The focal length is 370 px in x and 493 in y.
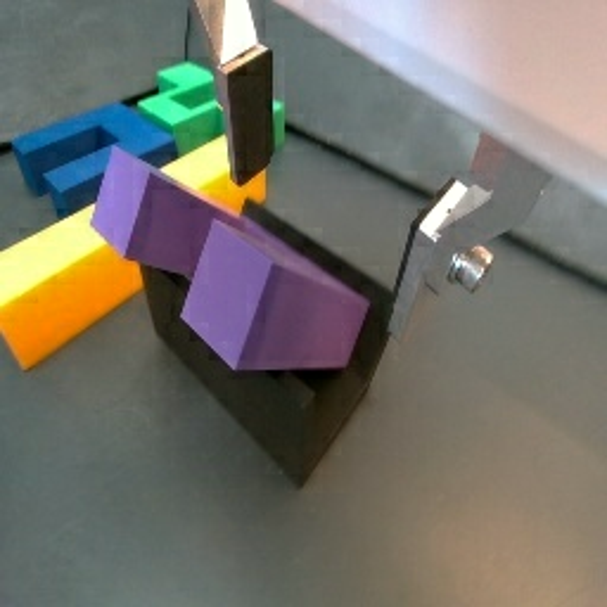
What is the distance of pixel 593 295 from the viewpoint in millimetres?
264

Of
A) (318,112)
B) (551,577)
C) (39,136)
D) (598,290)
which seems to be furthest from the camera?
(318,112)

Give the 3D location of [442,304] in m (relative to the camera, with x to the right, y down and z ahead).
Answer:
(0.100, -0.001, 0.253)

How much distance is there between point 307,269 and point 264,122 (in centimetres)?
5.1

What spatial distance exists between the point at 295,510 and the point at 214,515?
0.036m

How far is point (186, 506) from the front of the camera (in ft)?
0.555

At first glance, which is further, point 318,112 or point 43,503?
point 318,112

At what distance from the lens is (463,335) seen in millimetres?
237

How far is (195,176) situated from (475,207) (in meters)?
0.218

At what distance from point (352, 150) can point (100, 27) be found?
316mm

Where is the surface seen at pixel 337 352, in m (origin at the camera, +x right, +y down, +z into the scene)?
(0.021, 0.018, 0.189)

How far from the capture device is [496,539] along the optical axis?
0.164 m

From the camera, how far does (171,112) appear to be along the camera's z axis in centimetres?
35.8

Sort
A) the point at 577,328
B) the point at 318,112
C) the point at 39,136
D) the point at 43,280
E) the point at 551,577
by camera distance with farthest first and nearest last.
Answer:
the point at 318,112 → the point at 39,136 → the point at 577,328 → the point at 43,280 → the point at 551,577

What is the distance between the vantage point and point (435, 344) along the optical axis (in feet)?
0.759

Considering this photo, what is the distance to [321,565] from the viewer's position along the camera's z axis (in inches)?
6.15

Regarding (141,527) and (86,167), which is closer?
(141,527)

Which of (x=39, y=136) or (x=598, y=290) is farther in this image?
(x=39, y=136)

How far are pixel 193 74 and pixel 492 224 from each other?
0.414 m

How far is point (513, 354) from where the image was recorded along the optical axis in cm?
22.9

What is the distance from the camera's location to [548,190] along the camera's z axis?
285mm

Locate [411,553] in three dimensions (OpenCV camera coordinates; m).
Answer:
(0.050, 0.081, 0.160)

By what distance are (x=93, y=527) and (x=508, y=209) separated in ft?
0.601
